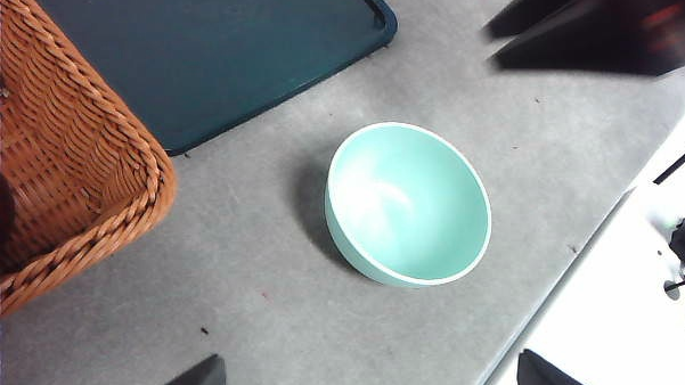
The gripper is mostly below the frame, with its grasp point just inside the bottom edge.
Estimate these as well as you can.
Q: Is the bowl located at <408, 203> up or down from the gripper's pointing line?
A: Down.
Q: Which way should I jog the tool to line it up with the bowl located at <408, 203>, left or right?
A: Right.
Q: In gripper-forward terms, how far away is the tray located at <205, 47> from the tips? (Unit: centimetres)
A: 31.2cm.
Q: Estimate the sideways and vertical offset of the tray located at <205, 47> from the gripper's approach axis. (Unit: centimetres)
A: 12.7cm to the left / 7.2cm up.
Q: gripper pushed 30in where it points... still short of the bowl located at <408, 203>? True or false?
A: False.
